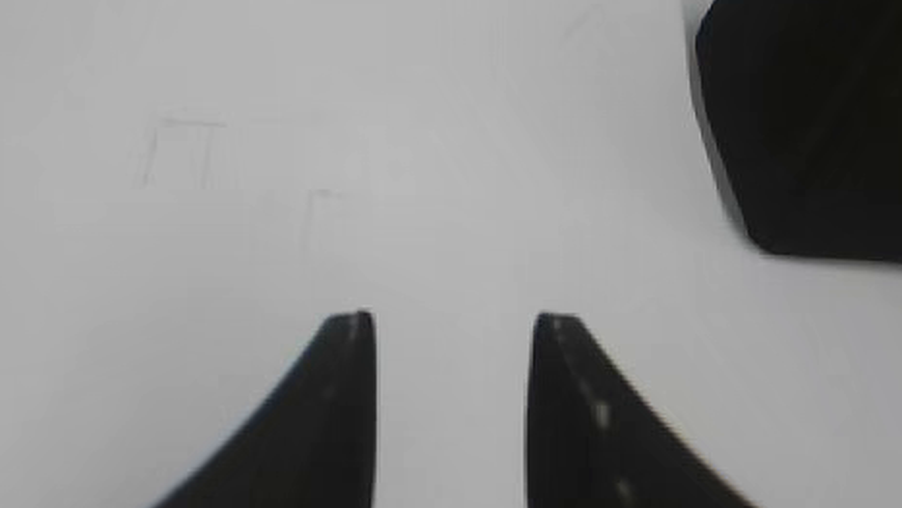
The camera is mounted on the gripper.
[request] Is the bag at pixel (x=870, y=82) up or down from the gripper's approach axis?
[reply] down
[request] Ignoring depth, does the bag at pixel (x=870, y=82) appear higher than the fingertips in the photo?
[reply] yes
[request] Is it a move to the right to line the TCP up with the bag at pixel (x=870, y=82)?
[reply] yes
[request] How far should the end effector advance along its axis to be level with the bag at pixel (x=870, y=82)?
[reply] 0.202 m
